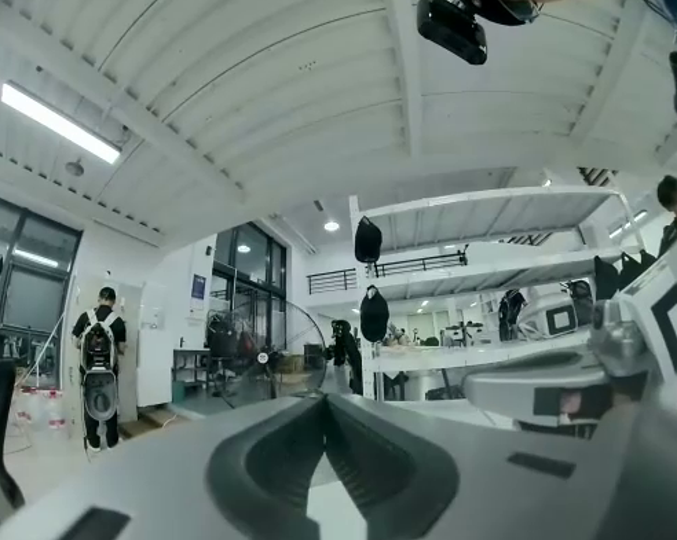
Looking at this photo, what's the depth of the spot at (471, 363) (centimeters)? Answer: 80.7 cm
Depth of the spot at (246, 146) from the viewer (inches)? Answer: 67.3 in
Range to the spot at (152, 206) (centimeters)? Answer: 211.1 cm
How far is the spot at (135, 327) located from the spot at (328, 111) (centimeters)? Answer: 319.8 cm
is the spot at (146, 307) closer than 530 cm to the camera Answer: yes
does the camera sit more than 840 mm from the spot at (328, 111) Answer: yes
